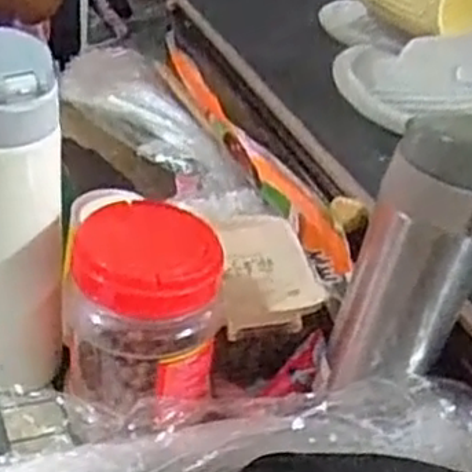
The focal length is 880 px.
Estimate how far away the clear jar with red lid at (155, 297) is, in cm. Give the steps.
Opposite edges: (158, 200), (158, 422)
Physical size: about 12.9 cm
Size in pixels = 422 - 200 = 222 px
Distance = focal length * physical size / size in pixels = 880 * 12.9 / 222 = 51.1 cm
